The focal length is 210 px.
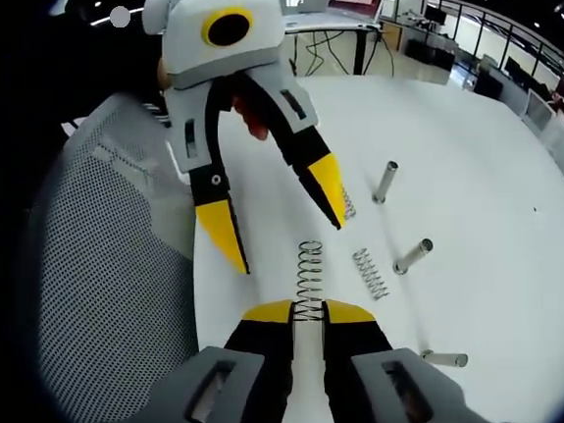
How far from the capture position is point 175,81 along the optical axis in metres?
0.096

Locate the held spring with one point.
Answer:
[310,275]

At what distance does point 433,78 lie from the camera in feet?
7.325

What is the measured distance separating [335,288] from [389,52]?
172.79 inches

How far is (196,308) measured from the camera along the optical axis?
0.591ft

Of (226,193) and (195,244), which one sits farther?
(195,244)

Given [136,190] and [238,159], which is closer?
[136,190]

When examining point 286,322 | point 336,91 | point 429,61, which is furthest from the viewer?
point 429,61

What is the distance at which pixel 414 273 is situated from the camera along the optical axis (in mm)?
171

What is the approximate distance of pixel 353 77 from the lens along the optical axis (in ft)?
1.421

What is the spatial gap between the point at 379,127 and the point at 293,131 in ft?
0.832

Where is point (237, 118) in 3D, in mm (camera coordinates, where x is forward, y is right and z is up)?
(353, -85, 172)

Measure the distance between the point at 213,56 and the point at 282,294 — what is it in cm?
19.2

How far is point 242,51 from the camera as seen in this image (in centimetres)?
9.4

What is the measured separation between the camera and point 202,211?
115mm

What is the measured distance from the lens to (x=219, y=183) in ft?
0.382

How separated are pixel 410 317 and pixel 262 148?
0.283 metres

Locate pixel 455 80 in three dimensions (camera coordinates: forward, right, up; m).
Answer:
(2.404, 3.388, 2.670)
